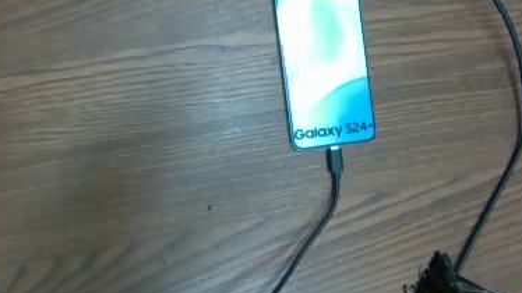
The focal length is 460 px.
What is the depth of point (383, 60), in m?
0.409
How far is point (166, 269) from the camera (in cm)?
39.6
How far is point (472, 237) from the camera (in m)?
0.413
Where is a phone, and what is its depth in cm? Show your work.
Location: (323, 55)
Opposite edges: (281, 62), (366, 51)
Apparent size = √((366 - 281)² + (62 - 51)²) = 86 px
True size ≈ 7.6 cm
Depth = focal length · true size / apparent size = 460 · 7.6 / 86 = 40.7 cm
